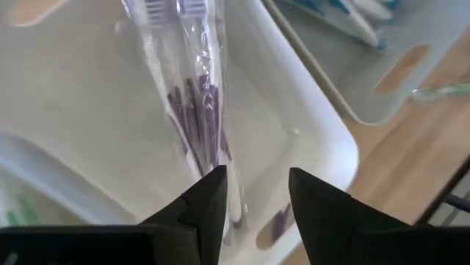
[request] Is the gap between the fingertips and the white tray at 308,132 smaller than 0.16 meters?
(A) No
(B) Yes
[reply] B
